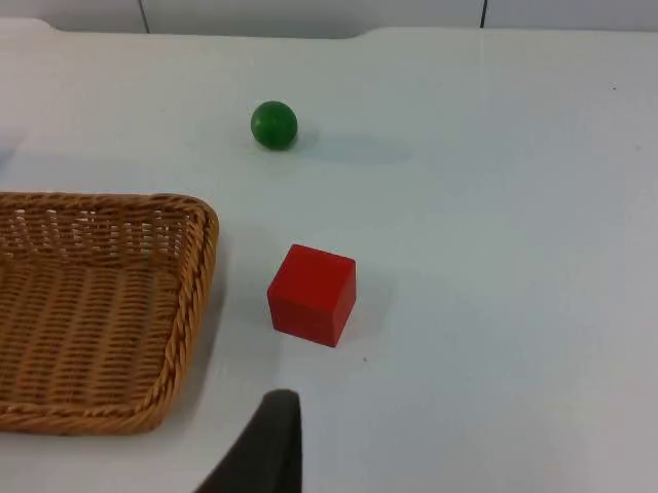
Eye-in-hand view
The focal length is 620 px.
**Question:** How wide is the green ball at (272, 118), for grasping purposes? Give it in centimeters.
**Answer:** 4.2

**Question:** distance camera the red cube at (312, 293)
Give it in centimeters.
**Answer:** 42.8

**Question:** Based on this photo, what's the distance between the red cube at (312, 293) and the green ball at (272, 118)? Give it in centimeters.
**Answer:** 21.7

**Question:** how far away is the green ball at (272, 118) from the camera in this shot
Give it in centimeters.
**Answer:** 57.6

